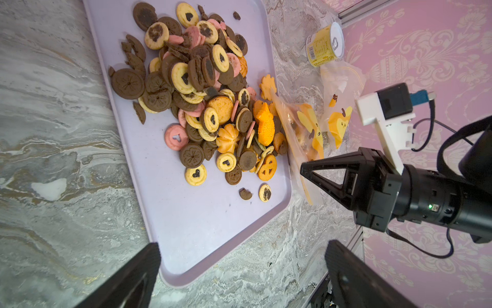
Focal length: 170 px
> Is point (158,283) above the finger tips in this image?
no
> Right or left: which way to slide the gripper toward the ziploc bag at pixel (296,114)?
right
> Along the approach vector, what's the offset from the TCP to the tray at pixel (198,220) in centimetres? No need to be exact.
11
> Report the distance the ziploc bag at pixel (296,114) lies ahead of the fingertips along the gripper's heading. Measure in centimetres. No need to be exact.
26
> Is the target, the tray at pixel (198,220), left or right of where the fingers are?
left
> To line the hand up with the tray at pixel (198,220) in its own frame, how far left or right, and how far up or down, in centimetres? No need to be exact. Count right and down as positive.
-6, 10
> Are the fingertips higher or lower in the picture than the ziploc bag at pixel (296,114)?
lower
